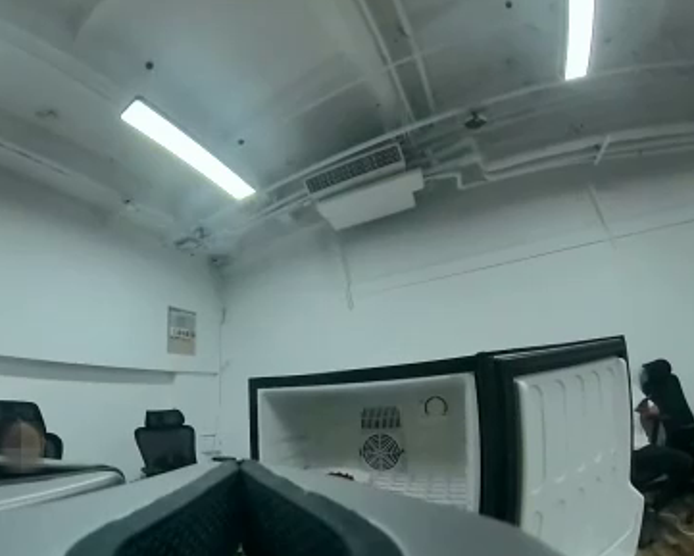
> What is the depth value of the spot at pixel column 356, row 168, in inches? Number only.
96.2
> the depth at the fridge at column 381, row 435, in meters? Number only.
0.580
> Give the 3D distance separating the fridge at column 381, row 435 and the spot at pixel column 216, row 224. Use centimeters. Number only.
306.0
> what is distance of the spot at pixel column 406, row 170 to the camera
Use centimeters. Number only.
256.5
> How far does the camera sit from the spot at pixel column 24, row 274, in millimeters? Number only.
1309
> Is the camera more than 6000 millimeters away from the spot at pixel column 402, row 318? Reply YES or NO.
NO
